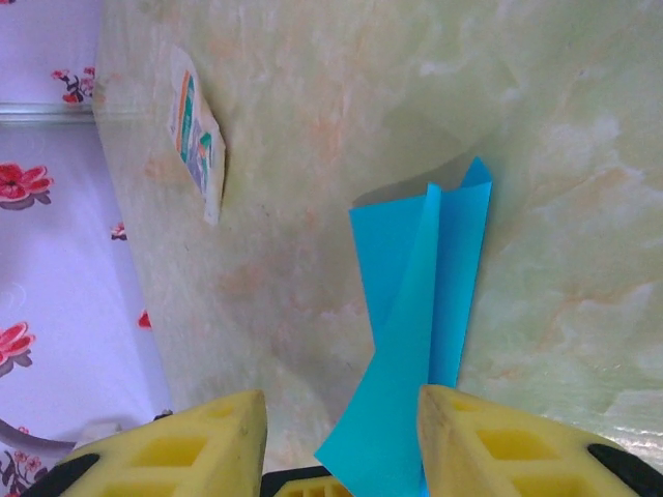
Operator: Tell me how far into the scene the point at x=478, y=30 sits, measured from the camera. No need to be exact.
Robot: 13 cm
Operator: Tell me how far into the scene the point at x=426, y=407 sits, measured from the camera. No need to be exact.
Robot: 9 cm
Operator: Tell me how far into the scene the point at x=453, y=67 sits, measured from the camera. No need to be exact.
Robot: 14 cm
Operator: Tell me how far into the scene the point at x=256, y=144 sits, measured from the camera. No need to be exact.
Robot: 26 cm
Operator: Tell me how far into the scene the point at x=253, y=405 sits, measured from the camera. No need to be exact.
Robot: 8 cm
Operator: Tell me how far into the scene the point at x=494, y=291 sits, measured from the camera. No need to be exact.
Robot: 15 cm
